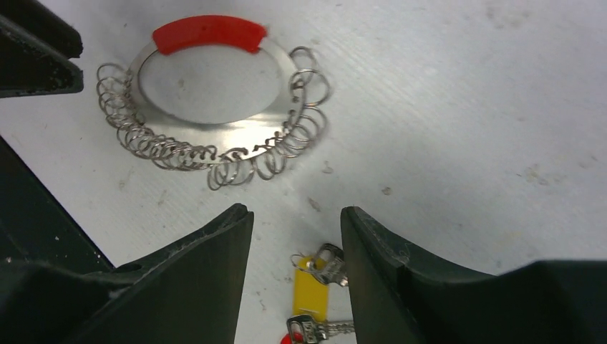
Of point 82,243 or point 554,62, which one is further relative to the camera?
point 82,243

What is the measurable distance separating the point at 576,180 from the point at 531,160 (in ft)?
0.074

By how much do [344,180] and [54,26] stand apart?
0.555 feet

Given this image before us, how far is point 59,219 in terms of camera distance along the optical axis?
259 mm

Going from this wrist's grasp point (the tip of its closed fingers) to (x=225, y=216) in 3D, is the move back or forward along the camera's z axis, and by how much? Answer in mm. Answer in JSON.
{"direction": "back", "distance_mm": 29}

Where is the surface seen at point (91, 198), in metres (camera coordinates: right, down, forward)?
(-0.167, 0.022, 0.246)

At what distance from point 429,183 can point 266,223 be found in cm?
10.3

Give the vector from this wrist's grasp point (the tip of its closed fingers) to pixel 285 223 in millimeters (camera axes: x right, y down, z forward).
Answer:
(-7, 15, 52)

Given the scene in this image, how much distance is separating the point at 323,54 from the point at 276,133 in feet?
0.180

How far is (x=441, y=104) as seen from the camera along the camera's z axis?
168 millimetres

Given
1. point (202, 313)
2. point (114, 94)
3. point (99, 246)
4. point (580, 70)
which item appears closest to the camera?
point (202, 313)

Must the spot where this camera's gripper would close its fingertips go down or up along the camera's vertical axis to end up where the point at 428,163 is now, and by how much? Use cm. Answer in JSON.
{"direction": "up", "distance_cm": 2.3}

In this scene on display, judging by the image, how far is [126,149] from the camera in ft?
0.753

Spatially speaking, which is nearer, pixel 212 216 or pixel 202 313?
pixel 202 313

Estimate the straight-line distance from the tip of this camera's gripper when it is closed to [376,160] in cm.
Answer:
6.2

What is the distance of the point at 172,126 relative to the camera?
0.712ft

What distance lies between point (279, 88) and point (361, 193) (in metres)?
0.081

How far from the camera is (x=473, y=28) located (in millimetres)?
160

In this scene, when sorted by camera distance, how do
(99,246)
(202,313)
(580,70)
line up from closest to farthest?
(202,313) → (580,70) → (99,246)

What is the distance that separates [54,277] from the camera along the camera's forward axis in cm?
3.6

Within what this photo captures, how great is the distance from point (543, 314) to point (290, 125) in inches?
6.70

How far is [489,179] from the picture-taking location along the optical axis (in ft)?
0.544

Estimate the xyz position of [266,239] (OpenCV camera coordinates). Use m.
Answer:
(-0.023, 0.045, 0.207)

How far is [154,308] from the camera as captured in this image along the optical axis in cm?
5.3

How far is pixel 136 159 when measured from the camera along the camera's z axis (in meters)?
0.229

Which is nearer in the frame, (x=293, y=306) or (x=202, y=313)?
(x=202, y=313)

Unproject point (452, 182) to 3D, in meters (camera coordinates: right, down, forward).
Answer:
(0.083, 0.006, 0.171)
